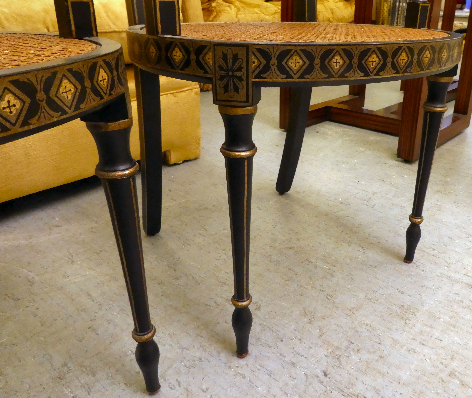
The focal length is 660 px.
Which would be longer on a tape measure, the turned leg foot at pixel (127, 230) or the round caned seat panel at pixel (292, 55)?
round caned seat panel
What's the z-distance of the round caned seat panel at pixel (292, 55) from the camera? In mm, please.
908
